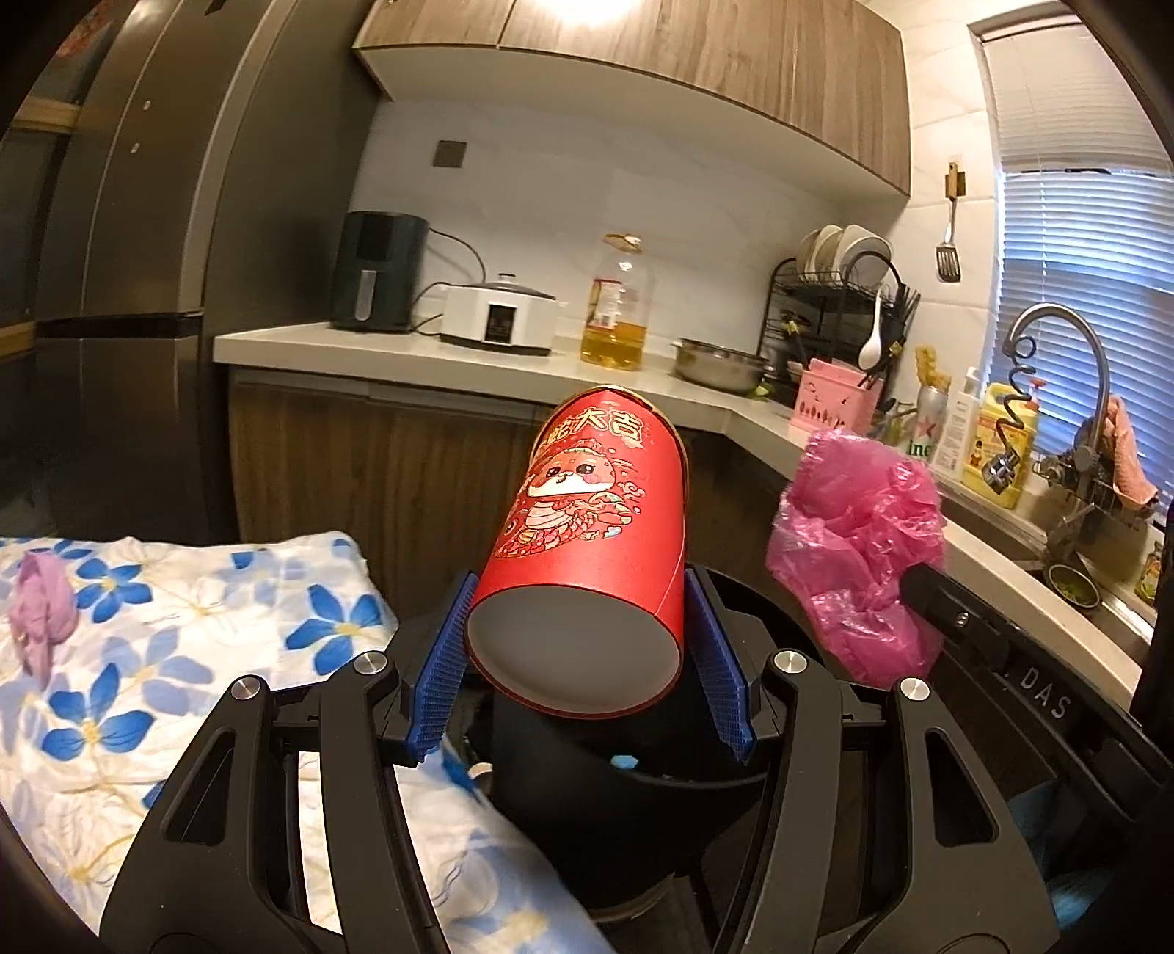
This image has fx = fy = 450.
**Question:** Please compute the straight-line distance between the red paper cup at (577, 617) and the pink plastic bag at (858, 514). Give it in millimeters.
**Answer:** around 139 millimeters

**Question:** how wide would u say the red paper cup is
Give it in millimeters.
**Answer:** around 45 millimeters

**Question:** Estimate how far from the lens the red paper cup is. Give it in millimeters.
**Answer:** around 88 millimeters

